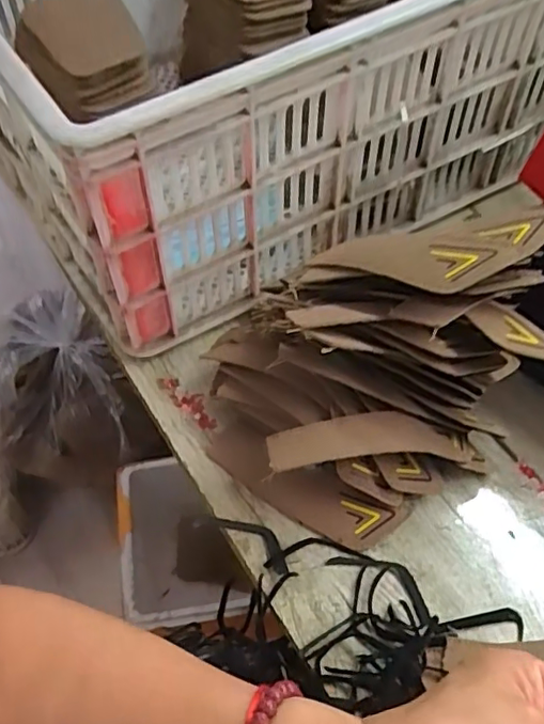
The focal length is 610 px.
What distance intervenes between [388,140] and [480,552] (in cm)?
34.0

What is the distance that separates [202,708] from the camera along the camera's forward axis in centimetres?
22.2

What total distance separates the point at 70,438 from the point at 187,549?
26.3cm

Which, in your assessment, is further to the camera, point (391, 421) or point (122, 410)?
point (122, 410)

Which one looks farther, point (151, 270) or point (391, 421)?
point (151, 270)

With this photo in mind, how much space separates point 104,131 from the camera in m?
0.412

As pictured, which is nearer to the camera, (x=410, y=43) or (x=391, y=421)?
(x=391, y=421)

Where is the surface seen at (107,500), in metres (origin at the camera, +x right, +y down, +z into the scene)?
(-0.277, 0.242, 0.995)

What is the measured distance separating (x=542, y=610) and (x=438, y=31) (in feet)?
1.347

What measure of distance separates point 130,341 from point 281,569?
243 millimetres

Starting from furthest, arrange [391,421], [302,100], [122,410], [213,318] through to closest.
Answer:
1. [122,410]
2. [213,318]
3. [302,100]
4. [391,421]

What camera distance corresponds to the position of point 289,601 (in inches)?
15.13

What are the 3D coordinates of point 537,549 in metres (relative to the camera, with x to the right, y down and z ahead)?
(0.185, 0.135, 0.413)

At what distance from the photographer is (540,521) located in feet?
1.406

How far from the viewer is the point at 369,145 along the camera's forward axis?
56.1 centimetres

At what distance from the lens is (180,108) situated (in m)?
0.430

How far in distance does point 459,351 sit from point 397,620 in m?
0.174

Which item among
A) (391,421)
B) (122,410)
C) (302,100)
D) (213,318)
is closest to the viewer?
(391,421)

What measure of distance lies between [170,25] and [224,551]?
2.319ft

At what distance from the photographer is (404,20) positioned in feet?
1.621

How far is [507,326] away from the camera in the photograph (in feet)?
1.266

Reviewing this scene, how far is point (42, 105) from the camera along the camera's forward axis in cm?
41.3

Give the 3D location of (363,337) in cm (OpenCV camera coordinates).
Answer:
(5.6, -0.6, 40.0)
